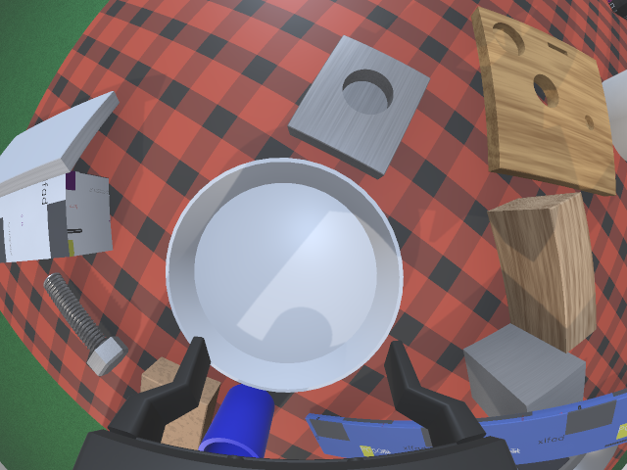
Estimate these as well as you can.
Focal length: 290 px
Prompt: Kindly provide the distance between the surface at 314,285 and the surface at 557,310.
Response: 15 cm

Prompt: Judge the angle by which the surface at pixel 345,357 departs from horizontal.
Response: 63°

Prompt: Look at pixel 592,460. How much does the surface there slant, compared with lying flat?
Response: 68°

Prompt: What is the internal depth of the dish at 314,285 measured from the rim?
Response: 2 cm

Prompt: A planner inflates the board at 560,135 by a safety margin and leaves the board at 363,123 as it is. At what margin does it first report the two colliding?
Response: 5 cm

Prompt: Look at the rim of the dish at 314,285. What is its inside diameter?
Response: 14 cm

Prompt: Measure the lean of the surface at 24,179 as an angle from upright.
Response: 39°

